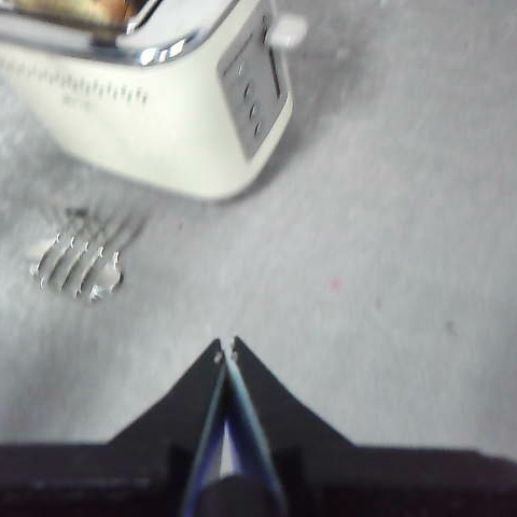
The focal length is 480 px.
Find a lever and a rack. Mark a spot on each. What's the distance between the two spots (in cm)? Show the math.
Lever: pixel (289, 30), depth ≈ 35.7 cm
Rack: pixel (79, 263), depth ≈ 47.5 cm
Offset across the image ≈ 25.6 cm
Depth offset = 47.5 - 35.7 = 11.8 cm
Straight-line distance = √(offset across the image² + depth offset²) = √(25.6² + 11.8²) = 28.2 cm
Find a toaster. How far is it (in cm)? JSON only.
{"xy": [148, 93], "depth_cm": 33.9}
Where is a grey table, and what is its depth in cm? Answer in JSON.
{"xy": [411, 269], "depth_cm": 39.1}
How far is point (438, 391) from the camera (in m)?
0.345
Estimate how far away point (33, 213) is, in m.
0.523
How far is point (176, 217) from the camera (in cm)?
47.3
